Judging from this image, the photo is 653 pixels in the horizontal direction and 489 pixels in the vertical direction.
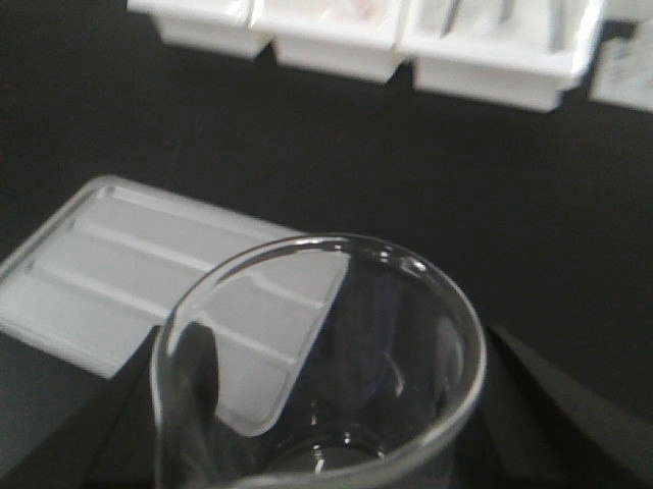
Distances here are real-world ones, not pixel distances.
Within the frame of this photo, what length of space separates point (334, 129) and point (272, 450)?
0.396 meters

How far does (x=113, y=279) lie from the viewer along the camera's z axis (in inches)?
14.54

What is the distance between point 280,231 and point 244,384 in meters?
0.147

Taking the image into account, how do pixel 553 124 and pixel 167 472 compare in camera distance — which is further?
pixel 553 124

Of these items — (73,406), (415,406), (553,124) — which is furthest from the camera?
(553,124)

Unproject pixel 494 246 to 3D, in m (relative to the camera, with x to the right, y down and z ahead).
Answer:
(0.124, 0.013, 0.374)

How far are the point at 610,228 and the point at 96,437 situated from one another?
1.285 feet

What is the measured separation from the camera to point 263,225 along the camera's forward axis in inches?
15.66

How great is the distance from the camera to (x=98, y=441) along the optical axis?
0.073 metres

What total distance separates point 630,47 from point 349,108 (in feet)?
0.925

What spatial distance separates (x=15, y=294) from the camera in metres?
0.367

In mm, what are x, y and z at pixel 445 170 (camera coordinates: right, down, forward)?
(102, -50, 436)

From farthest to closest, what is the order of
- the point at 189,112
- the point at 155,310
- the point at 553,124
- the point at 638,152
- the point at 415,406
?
1. the point at 189,112
2. the point at 553,124
3. the point at 638,152
4. the point at 155,310
5. the point at 415,406

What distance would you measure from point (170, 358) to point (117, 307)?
11.16 inches

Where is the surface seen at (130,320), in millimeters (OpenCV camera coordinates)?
(-133, 62, 343)

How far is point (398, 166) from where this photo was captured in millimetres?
443

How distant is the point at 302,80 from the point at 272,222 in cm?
21.6

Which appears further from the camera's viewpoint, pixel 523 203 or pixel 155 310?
pixel 523 203

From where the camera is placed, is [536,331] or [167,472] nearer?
[167,472]

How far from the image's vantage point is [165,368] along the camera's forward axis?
93mm

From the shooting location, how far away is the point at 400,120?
0.490m

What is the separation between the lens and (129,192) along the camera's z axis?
1.432ft

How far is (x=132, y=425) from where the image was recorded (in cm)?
7.8
